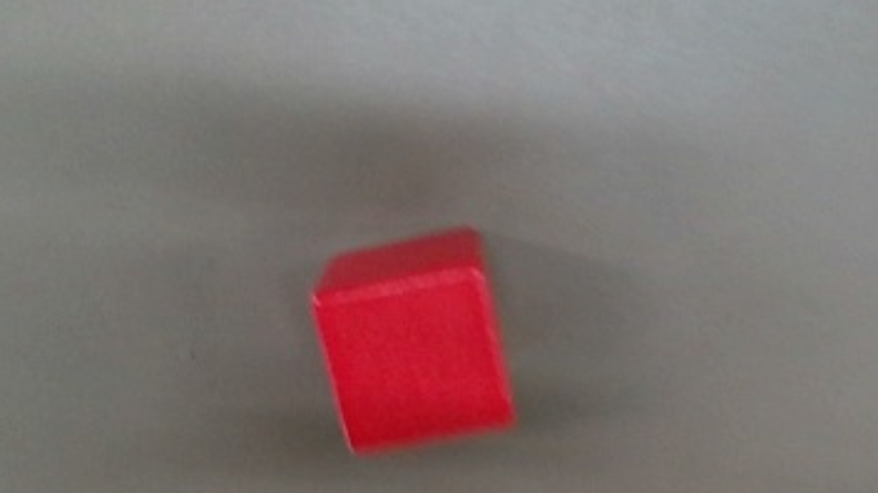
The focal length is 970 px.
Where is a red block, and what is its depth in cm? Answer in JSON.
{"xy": [406, 322], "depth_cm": 26.8}
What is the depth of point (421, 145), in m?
0.302
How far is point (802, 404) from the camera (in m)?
0.328
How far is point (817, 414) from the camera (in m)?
0.330
